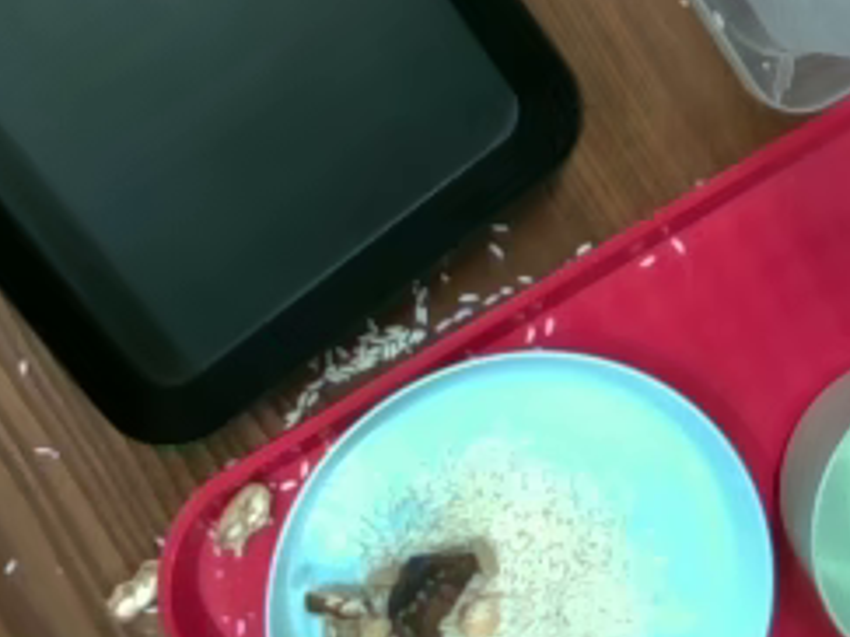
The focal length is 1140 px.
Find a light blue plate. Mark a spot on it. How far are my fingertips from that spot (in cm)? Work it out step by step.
Where the fingertips would meet: at (309, 583), depth ≈ 9.5 cm
Light blue plate: at (603, 421), depth ≈ 41.8 cm
Ahead = object depth - fingertip depth = 41.8 - 9.5 = 32.3 cm
Right of the fingertips ≈ 10.5 cm
Down from the fingertips ≈ 5.5 cm
Total distance = sqrt(ahead^2 + right^2 + down^2) = sqrt(32.3^2 + 10.5^2 + 5.5^2) = 34.4 cm
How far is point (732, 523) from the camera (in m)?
0.422
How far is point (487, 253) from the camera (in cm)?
41.7
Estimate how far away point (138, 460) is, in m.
0.413
